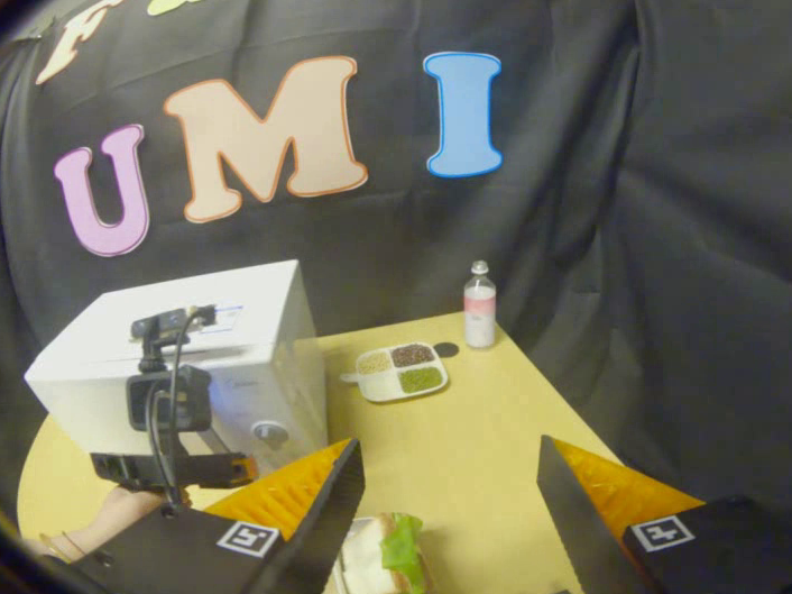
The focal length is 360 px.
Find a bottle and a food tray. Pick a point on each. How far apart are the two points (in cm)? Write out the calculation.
Bottle: pixel (479, 291), depth ≈ 66.4 cm
Food tray: pixel (399, 373), depth ≈ 64.6 cm
Offset in the image plane ≈ 22.3 cm
Depth offset = 66.4 − 64.6 = 1.8 cm
Distance = √(offset in the image plane² + depth offset²) = √(22.3² + 1.8²) = 22.4 cm
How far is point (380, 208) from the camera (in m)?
0.68
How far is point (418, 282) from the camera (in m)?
0.79
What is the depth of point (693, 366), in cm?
69.6
